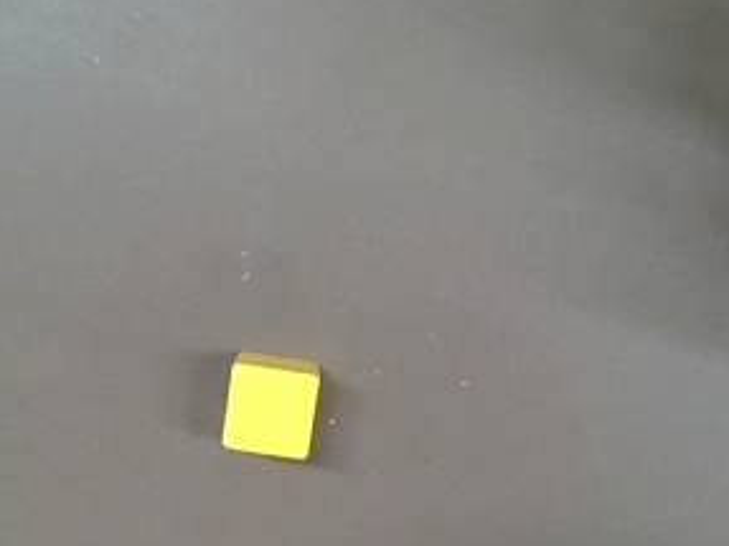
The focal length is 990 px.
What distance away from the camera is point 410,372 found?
0.60 metres

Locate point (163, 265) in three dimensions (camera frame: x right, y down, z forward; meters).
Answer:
(-0.123, -0.004, 0.597)

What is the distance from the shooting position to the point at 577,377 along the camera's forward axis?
1.993 ft

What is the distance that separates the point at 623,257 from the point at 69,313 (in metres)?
0.34

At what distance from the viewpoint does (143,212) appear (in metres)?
0.59

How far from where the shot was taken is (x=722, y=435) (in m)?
0.61

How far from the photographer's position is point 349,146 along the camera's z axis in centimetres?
59.6

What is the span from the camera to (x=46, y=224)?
1.947ft

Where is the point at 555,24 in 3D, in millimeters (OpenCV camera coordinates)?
(109, -144, 596)

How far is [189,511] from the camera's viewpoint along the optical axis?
60.6 cm

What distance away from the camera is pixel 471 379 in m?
0.61

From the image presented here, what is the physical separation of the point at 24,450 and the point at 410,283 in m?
0.26

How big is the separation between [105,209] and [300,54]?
15.0 cm

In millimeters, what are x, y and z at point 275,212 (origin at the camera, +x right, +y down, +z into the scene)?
(-55, -36, 597)

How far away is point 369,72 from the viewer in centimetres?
59.4

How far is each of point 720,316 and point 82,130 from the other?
400 mm

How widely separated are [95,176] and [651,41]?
1.109ft

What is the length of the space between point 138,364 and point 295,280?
11.1cm
